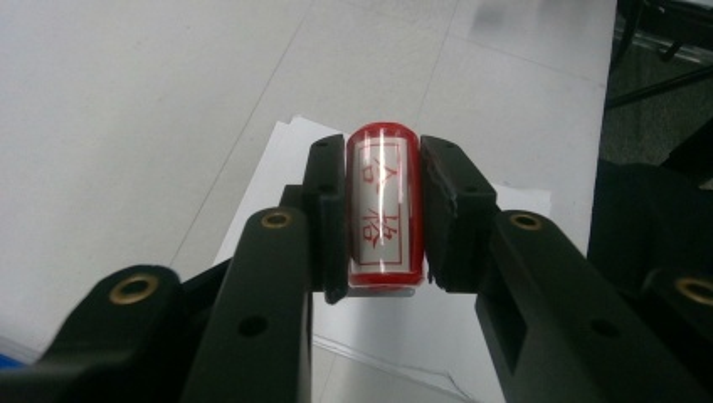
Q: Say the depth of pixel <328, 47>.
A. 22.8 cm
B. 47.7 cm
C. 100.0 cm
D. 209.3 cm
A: A.
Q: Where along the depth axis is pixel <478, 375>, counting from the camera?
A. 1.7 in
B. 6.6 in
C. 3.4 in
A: B.
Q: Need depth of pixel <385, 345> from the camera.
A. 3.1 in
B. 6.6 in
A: B.
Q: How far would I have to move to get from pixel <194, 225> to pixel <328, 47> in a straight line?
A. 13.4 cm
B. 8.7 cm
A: A.
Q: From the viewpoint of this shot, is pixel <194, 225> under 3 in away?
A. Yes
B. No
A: B.
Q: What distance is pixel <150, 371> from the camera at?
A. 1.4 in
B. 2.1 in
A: B.
